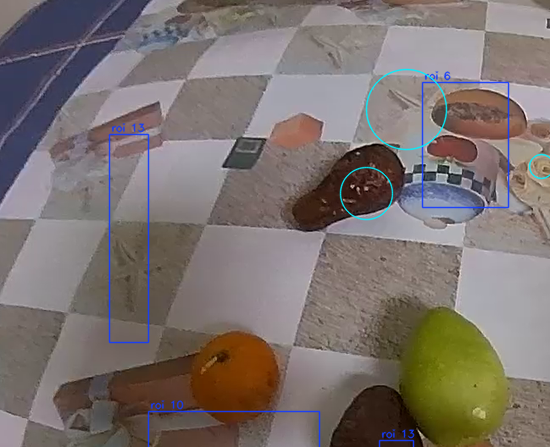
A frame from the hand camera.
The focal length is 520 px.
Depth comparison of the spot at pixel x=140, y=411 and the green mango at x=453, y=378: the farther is the spot at pixel x=140, y=411.
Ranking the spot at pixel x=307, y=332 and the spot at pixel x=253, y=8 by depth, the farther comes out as the spot at pixel x=253, y=8.
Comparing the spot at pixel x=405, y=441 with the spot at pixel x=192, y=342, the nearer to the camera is the spot at pixel x=405, y=441.
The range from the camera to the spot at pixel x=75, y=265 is 29 centimetres.
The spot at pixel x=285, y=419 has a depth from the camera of 20 centimetres.
